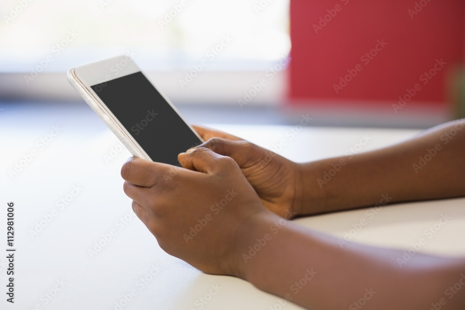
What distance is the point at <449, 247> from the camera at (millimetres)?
526 millimetres.
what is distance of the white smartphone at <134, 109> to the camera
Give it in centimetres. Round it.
56 centimetres.
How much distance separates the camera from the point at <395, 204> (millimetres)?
607 millimetres.
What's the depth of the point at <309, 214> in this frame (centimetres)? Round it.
60 centimetres.
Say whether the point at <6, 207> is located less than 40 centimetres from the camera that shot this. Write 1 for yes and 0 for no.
0
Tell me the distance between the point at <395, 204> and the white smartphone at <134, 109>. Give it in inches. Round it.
9 inches.
